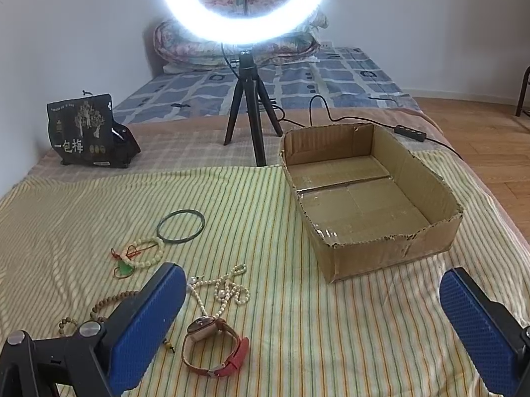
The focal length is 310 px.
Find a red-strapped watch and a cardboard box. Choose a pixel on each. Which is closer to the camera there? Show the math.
Red-strapped watch: pixel (201, 329), depth: about 24.8 cm
Cardboard box: pixel (375, 208), depth: about 41.0 cm
Comparison: 24.8 < 41.0
Answer: red-strapped watch
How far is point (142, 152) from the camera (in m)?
0.576
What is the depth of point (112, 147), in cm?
49.5
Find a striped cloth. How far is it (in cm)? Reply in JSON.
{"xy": [356, 376], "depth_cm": 22.6}
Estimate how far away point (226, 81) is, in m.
1.039
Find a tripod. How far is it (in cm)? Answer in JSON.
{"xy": [251, 87], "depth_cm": 49.8}
